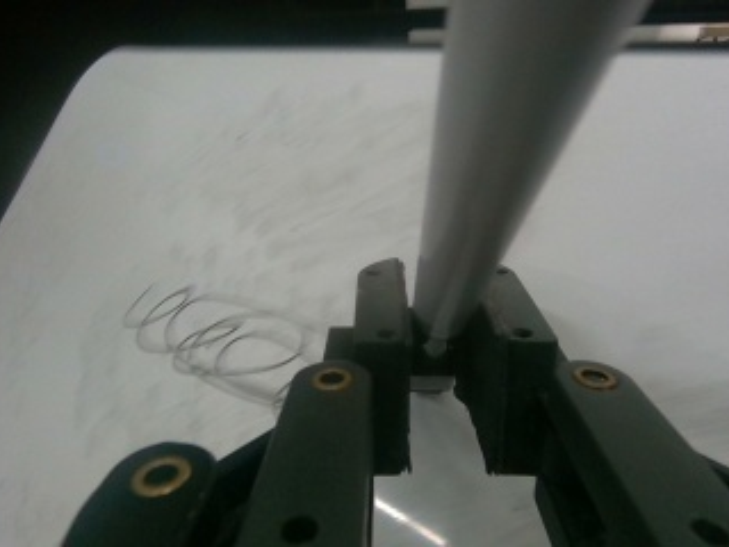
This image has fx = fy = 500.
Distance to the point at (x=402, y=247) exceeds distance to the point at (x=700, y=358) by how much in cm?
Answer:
Close to 4 cm.
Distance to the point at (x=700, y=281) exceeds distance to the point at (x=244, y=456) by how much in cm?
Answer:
Close to 4 cm.
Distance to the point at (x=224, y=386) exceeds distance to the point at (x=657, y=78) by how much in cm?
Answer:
Close to 4 cm.
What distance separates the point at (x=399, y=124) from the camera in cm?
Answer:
That's 16 cm.
